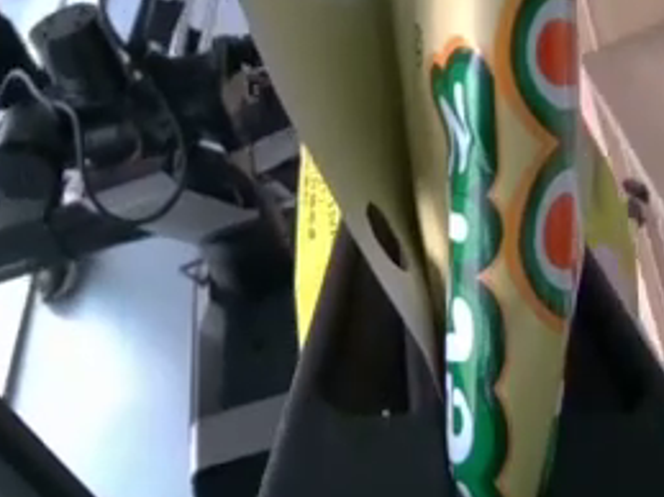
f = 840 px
Which would the camera see as farther away: the spot at column 16, row 137 or the spot at column 629, row 108?
That's the spot at column 629, row 108.

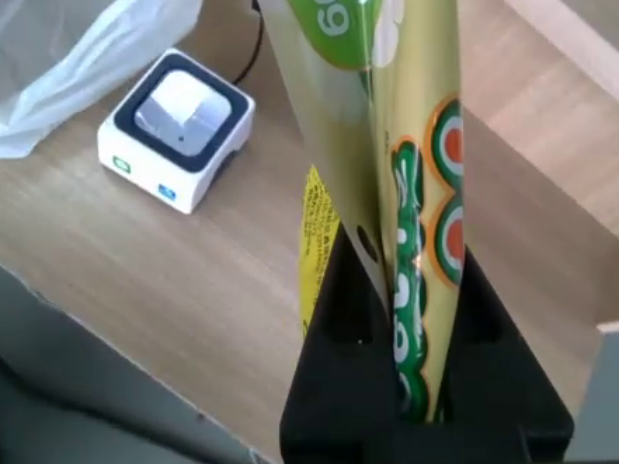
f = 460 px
Which would the camera see as farther away: the spot at column 166, row 339 or the spot at column 578, row 276?
That's the spot at column 578, row 276.

